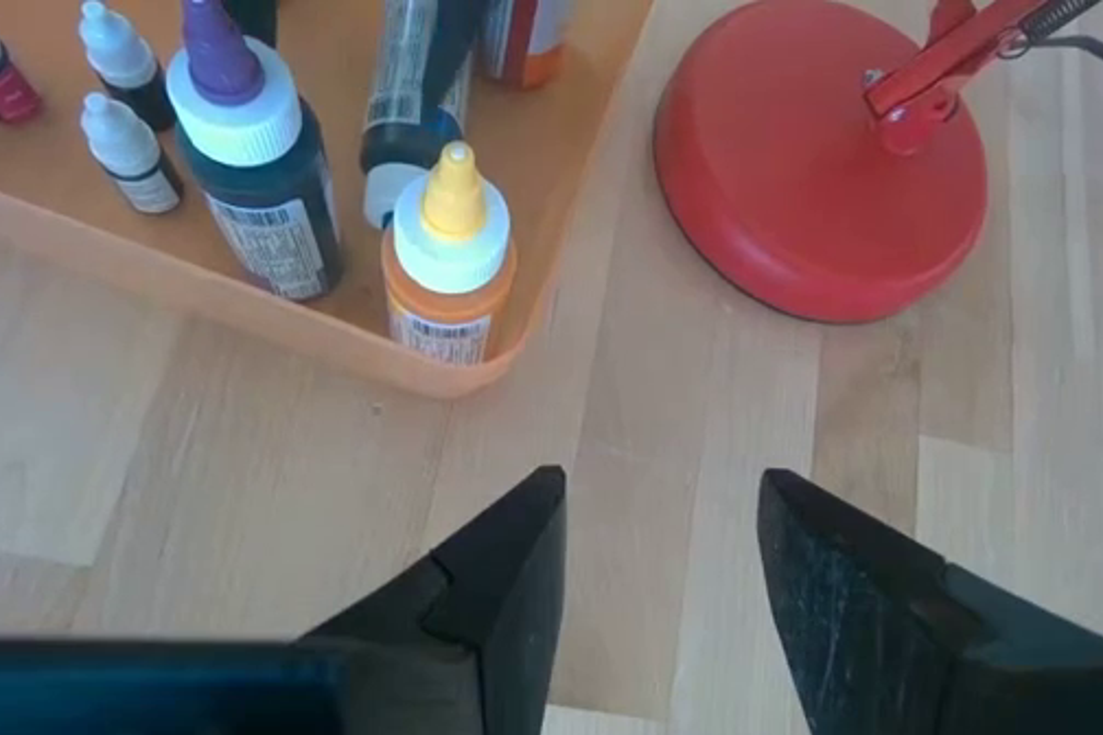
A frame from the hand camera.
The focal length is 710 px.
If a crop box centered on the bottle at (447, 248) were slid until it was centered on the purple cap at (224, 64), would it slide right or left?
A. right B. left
B

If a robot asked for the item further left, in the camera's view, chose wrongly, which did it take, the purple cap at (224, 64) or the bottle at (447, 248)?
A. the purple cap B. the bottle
B

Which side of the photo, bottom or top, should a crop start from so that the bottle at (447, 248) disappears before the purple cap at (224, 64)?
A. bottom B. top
A

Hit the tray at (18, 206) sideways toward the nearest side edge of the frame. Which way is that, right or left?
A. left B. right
A

